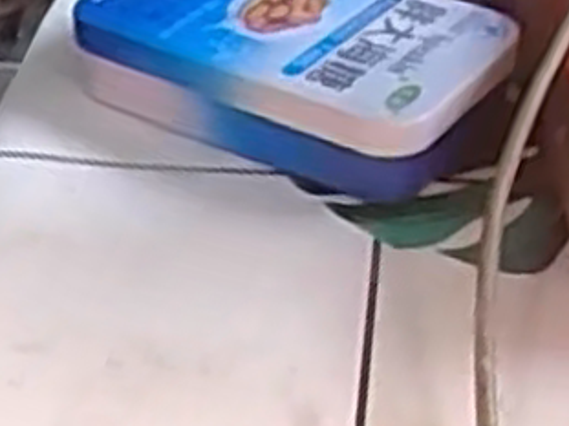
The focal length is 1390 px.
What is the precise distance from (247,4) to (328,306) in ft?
0.300

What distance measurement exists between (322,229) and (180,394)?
2.51 inches

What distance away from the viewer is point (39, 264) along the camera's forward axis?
310 mm

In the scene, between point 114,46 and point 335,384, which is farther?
point 114,46

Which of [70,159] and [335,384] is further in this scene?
[70,159]

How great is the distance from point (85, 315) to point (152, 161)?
0.062 m

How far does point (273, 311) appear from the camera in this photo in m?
0.292

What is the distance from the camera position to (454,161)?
0.327 meters

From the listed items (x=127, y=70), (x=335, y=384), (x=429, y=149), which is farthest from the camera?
(x=127, y=70)

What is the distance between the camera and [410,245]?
31.4 centimetres

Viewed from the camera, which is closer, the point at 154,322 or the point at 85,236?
the point at 154,322

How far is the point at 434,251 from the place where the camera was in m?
0.309

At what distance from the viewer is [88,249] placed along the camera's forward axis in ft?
1.029

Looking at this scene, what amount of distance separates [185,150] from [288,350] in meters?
0.079

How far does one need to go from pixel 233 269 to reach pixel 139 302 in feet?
0.074

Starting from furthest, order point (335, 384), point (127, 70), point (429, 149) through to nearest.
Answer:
point (127, 70) → point (429, 149) → point (335, 384)

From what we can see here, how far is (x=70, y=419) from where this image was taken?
0.879 ft

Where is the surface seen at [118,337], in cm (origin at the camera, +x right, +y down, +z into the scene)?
(-3.4, 2.5, 28.5)

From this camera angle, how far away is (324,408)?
0.878ft

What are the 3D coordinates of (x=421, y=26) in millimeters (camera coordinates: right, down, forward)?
(34, -46, 343)

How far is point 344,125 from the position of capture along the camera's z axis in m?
0.312

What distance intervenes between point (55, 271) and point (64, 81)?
0.270 feet

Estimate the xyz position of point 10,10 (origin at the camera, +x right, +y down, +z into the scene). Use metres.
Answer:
(-0.124, -0.092, 0.630)
